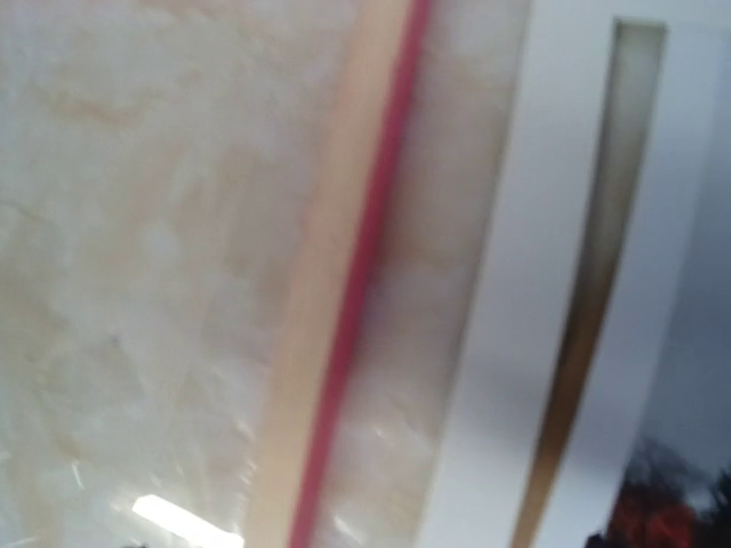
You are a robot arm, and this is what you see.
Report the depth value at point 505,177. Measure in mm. 163 mm.
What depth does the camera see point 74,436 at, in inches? 7.7 in.
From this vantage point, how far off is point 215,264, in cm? 18.7 cm from the camera.
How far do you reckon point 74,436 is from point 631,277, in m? About 0.192 m apart.
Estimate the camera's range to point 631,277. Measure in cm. Depth: 14.7 cm.
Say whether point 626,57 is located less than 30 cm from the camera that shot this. Yes
